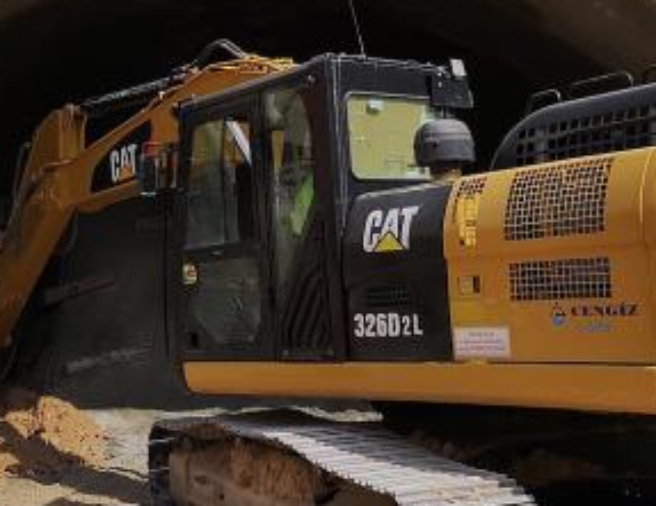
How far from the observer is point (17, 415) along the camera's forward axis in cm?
935

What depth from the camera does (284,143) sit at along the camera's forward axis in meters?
5.23

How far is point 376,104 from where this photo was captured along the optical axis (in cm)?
512

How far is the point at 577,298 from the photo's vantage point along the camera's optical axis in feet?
12.4

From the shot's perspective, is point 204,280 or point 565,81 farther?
point 565,81

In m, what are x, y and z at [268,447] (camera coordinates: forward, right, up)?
(5.25, -0.29, -0.93)

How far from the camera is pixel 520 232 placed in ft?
13.0

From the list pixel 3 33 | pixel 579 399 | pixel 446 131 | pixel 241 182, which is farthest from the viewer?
pixel 3 33

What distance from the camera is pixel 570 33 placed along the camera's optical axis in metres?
9.68

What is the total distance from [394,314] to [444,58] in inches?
315

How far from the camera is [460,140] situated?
4571mm

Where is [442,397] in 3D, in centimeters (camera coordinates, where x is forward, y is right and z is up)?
(448, 48, -60)

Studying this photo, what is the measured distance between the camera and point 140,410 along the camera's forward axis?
10.4 m

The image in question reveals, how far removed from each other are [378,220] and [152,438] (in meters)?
2.82

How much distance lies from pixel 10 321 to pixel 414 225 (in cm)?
661

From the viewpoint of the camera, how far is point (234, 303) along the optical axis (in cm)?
570

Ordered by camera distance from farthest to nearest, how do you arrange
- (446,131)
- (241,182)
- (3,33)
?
1. (3,33)
2. (241,182)
3. (446,131)

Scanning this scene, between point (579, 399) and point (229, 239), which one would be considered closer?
point (579, 399)

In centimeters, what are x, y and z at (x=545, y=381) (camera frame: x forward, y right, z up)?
(395, 81, -47)

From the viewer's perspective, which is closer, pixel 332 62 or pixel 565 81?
pixel 332 62

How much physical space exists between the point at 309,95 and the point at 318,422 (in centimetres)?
170

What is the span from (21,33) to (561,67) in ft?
18.2

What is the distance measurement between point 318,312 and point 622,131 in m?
1.71
